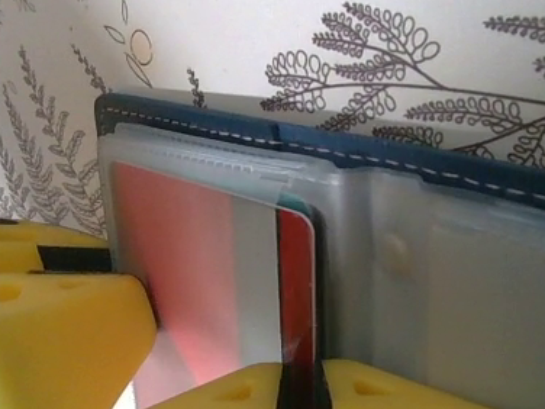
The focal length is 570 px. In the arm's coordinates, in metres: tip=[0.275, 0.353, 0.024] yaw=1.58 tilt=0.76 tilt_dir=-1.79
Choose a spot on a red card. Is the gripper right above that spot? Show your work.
Red card: pixel (294, 287)
Spot straight below the gripper: (302, 386)
Error right in the picture ≈ -0.001 m
Error up in the picture ≈ 0.018 m
Picture right, in the arm's axes = (cos(yaw), sin(yaw)) = (cos(1.58), sin(1.58)) = (-0.009, 1.000)
Picture up, in the arm's axes = (-sin(yaw), cos(yaw)) = (-1.000, -0.009)
Move = error right × picture right + error up × picture up = -0.001 × (-0.009, 1.000) + 0.018 × (-1.000, -0.009) = (-0.018, -0.001) m
New position = tip + move = (0.275, 0.353) + (-0.018, -0.001) = (0.257, 0.352) m
Length of the move = √((-0.018)² + (-0.001)²) = 0.018 m
Lined up (within 0.02 m)? 0.018 < 0.02, so yes
